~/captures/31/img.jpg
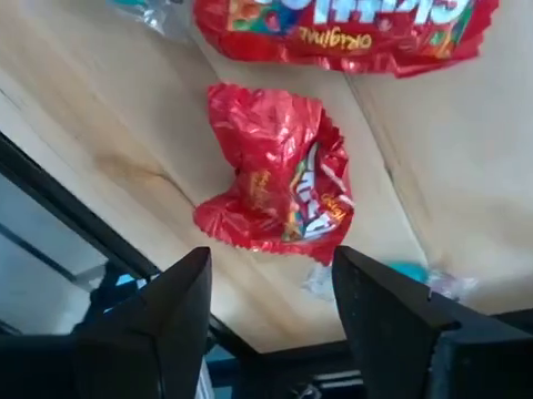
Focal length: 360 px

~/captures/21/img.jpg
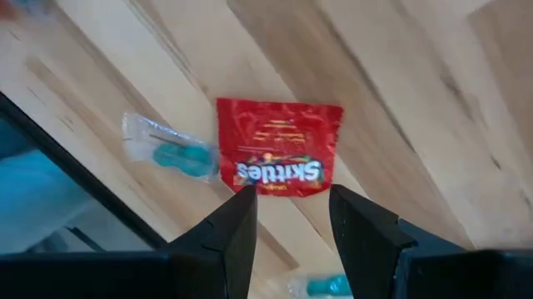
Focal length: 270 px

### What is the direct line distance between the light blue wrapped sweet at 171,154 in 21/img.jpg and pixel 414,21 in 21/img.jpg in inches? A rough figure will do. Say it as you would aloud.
seven inches

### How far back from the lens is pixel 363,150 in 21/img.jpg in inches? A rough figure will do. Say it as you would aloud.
seven inches

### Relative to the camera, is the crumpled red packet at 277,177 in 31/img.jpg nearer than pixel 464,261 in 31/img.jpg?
yes

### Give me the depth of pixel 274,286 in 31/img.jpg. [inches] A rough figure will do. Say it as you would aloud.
eight inches

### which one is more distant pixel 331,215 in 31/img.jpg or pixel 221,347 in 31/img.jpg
pixel 221,347 in 31/img.jpg

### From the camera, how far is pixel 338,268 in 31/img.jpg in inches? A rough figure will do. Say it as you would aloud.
four inches

